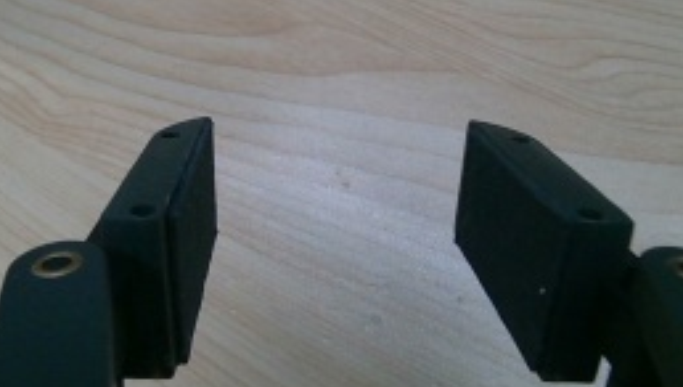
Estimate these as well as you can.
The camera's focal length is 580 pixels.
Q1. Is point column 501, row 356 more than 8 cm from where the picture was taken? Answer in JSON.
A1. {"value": true}

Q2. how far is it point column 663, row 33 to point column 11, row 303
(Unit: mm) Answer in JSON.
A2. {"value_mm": 208}

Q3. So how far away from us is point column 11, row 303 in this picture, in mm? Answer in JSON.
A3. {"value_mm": 61}

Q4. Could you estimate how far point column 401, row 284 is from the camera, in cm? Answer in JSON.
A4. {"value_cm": 16.2}

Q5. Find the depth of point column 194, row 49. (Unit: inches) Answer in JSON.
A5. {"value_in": 8.0}

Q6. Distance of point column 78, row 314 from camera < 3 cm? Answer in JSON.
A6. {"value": false}

